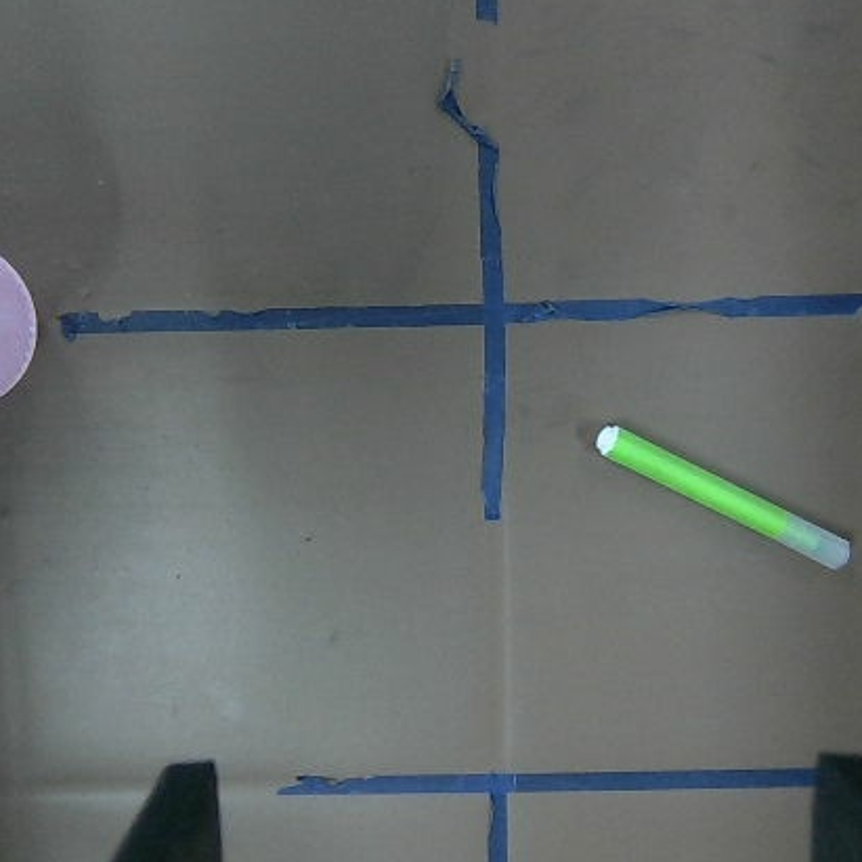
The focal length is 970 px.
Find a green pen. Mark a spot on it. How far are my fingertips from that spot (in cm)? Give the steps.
Where the fingertips would meet: pixel (511, 786), depth ≈ 16.0 cm
Green pen: pixel (623, 447), depth ≈ 46.2 cm
Ahead = object depth − fingertip depth = 46.2 − 16.0 = 30.2 cm
Right of the fingertips ≈ 7.4 cm
Down from the fingertips ≈ -4.8 cm
Straight-line distance = √(ahead² + right² + down²) = √(30.2² + 7.4² + (-4.8)²) = 31.5 cm
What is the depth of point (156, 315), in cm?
46.8
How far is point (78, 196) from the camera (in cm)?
46.1
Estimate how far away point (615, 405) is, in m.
0.472
